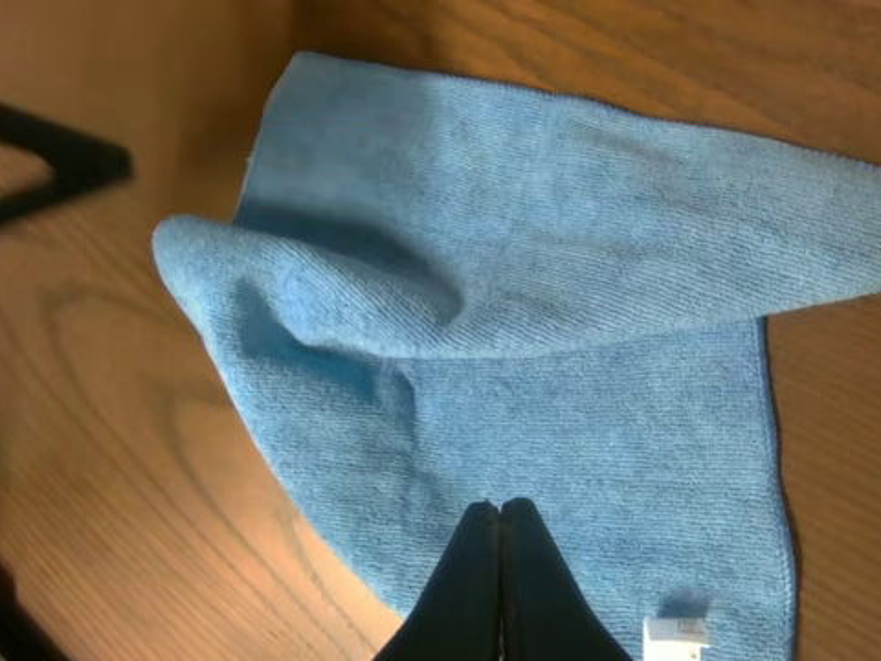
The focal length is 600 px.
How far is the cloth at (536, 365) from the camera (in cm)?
25.1
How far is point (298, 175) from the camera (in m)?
0.300
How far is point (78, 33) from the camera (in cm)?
36.6
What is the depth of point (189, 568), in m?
0.310
